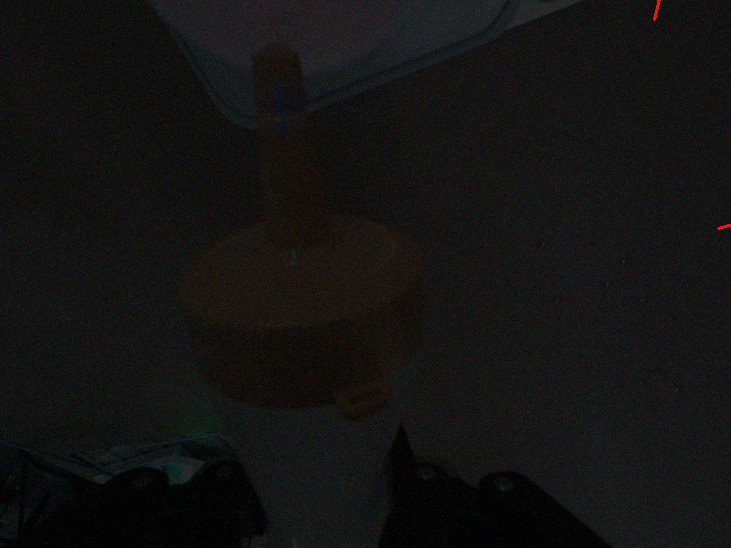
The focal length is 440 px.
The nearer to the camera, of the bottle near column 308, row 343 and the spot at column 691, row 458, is the bottle near column 308, row 343.
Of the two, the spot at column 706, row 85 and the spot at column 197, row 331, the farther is the spot at column 706, row 85.
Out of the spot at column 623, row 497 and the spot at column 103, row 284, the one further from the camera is the spot at column 623, row 497.
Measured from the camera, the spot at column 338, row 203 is 29.8 centimeters away.
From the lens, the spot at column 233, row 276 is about 9.3 centimeters away.
